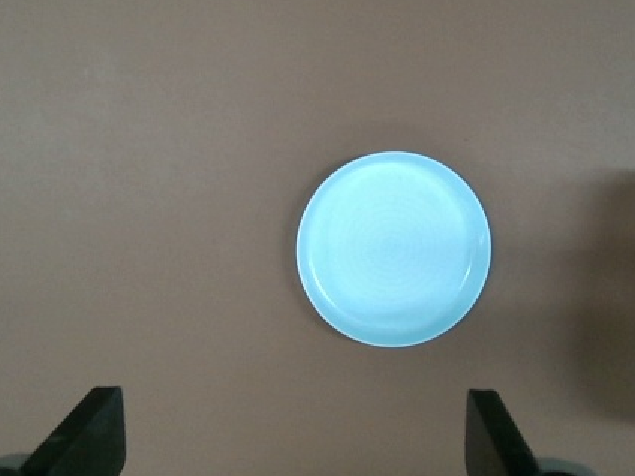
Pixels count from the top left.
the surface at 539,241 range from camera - 22.6 inches
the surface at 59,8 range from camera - 21.2 inches
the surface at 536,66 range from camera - 22.1 inches
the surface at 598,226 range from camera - 22.7 inches
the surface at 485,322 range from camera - 22.8 inches
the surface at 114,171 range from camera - 21.8 inches
